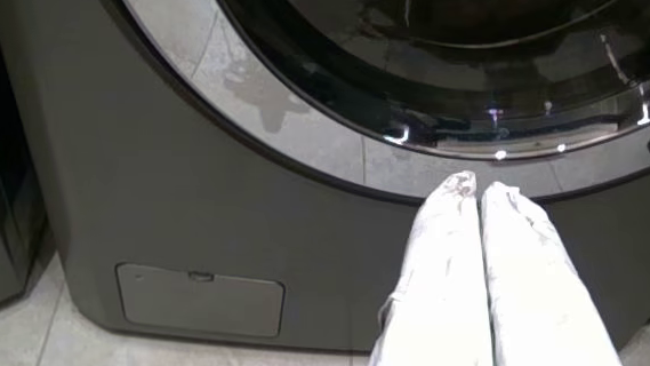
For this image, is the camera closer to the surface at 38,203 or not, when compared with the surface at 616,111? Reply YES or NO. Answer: NO
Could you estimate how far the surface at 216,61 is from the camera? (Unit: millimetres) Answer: 532 mm
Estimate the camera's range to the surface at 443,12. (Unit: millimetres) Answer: 516 mm
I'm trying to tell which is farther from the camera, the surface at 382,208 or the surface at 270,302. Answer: the surface at 270,302
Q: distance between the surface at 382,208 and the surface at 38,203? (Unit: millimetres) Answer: 403 mm
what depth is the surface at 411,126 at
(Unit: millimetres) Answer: 582 mm
